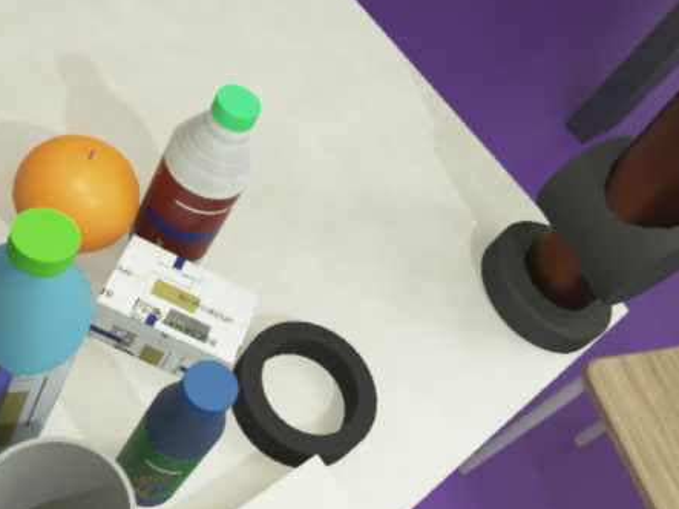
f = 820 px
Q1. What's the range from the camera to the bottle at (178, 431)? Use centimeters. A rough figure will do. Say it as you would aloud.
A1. Forty-five centimetres.

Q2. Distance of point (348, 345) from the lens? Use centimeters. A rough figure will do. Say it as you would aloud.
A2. Sixty-three centimetres.

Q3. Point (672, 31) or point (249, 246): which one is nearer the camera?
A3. Point (249, 246).

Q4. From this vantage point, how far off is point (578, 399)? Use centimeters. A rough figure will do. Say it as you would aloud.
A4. Two hundred twelve centimetres.

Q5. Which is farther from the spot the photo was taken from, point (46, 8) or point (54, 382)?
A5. Point (46, 8).

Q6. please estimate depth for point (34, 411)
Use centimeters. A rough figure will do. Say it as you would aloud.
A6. Forty-six centimetres.

